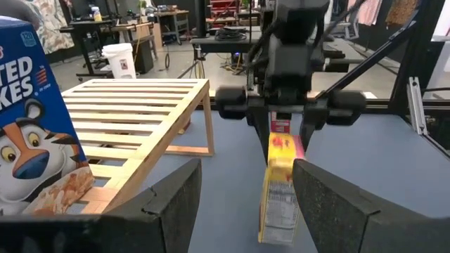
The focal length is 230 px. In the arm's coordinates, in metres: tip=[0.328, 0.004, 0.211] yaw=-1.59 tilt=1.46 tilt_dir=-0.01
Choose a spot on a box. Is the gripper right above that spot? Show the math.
Box: at (46, 174)
Spot straight below the gripper: below the picture
Offset right in the picture ≈ -0.124 m
Offset up in the picture ≈ 0.024 m
Picture right, in the arm's axes = (cos(yaw), sin(yaw)) = (cos(-1.59), sin(-1.59)) = (-0.019, -1.000)
Picture up, in the arm's axes = (-sin(yaw), cos(yaw)) = (1.000, -0.019)
Move = offset right × picture right + offset up × picture up = -0.124 × (-0.019, -1.000) + 0.024 × (1.000, -0.019) = (0.026, 0.124) m
New position = tip + move = (0.328, 0.004) + (0.026, 0.124) = (0.354, 0.128) m
Distance to move = √(0.026² + 0.124²) = 0.127 m
Lined up (within 0.02 m)? 0.127 ≥ 0.02, so no
